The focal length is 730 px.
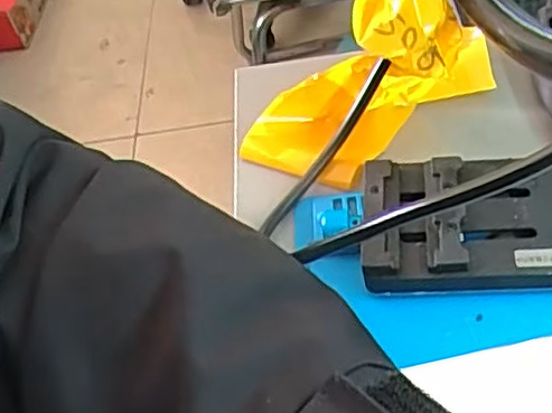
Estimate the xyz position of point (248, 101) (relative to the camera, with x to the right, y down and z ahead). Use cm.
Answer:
(-1.6, -6.3, 43.5)

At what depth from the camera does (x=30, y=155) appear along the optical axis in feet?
0.933

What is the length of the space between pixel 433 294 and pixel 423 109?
0.116m

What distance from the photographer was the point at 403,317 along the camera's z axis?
29.7 cm

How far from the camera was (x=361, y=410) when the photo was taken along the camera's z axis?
18.3 centimetres

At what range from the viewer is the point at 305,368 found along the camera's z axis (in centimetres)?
20.3

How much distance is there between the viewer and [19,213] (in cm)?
27.2

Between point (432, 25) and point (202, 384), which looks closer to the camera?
point (202, 384)

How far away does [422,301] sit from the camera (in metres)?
0.295

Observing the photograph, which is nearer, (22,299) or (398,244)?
(22,299)

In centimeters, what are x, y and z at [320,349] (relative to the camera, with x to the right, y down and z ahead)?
(1.3, 4.0, 20.7)

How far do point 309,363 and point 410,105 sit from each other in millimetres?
200

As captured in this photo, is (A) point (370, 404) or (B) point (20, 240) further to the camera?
(B) point (20, 240)

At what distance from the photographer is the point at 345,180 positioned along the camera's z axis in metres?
0.342

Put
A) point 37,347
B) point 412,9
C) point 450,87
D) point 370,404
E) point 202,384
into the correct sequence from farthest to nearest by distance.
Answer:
1. point 450,87
2. point 412,9
3. point 37,347
4. point 202,384
5. point 370,404

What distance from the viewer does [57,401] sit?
251mm

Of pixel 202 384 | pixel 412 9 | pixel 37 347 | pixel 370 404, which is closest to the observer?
pixel 370 404

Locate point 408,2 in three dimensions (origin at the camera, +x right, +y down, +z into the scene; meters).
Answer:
(0.054, -0.083, 0.287)

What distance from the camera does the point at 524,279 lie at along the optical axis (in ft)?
0.914

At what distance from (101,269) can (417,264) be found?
12.0cm

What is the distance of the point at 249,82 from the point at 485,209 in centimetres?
17.7

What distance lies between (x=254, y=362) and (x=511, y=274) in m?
0.121

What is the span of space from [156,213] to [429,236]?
10.8cm
